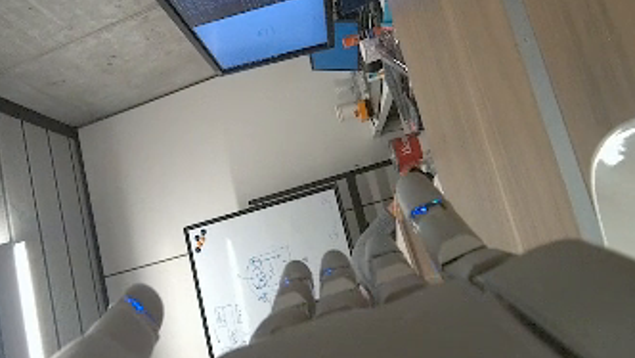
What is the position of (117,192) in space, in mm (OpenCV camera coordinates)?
(-1235, 71, 2417)

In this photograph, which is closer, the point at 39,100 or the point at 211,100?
the point at 39,100

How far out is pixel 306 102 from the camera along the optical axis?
2.43 meters

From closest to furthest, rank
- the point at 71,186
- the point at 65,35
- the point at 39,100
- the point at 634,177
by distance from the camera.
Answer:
the point at 634,177 → the point at 65,35 → the point at 39,100 → the point at 71,186

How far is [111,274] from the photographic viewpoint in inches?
92.32

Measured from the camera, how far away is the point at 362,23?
1.50 meters

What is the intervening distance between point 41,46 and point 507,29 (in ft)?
6.32

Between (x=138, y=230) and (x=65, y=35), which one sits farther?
(x=138, y=230)

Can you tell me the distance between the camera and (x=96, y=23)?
5.387ft

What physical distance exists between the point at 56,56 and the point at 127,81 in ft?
1.50

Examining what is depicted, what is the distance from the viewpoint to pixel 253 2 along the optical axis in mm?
1036

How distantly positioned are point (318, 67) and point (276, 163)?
556mm

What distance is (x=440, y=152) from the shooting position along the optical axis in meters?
0.49

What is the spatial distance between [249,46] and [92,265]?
5.645 ft

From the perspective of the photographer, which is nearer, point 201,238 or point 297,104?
point 201,238

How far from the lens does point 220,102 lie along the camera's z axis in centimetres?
246.4

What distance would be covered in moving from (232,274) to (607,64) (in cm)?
198.6

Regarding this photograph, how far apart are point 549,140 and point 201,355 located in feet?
7.68

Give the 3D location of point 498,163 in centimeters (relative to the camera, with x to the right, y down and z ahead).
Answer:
(12.7, -0.9, 35.1)

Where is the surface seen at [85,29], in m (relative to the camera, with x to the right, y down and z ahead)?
(-0.974, -0.579, 1.647)

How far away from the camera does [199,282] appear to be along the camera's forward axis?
2.06 m

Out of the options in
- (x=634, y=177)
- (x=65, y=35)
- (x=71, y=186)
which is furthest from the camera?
(x=71, y=186)

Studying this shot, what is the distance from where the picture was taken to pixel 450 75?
15.94 inches
